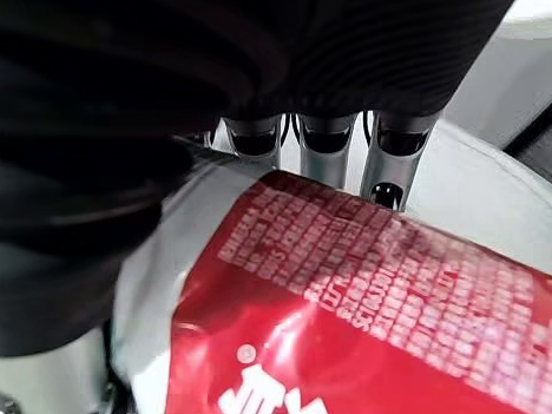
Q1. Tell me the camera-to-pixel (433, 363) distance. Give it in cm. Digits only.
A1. 5.7

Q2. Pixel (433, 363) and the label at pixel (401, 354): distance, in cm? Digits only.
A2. 0.5

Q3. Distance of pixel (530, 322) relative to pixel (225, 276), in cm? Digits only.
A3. 5.7

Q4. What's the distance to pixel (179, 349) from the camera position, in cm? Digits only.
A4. 6.6

